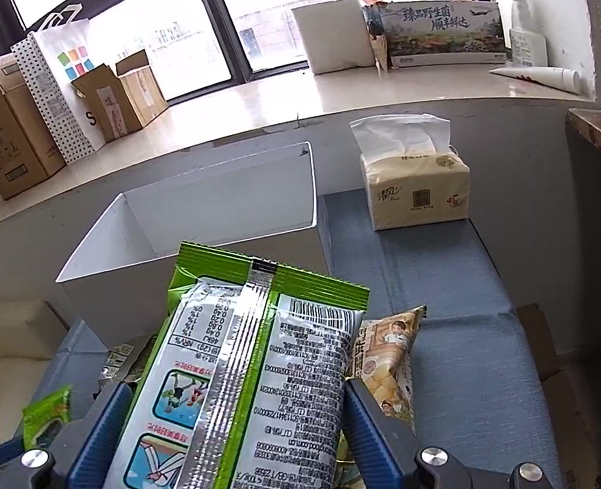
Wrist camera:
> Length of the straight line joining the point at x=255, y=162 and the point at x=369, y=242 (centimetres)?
Estimated: 17.9cm.
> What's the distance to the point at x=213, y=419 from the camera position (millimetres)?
Roughly 87mm.
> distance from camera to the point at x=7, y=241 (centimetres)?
The depth is 67.3cm.
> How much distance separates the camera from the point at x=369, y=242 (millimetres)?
The point at x=369, y=242 sits about 455mm away.
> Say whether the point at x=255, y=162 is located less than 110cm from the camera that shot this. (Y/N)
Y
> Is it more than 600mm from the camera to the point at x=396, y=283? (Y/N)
N
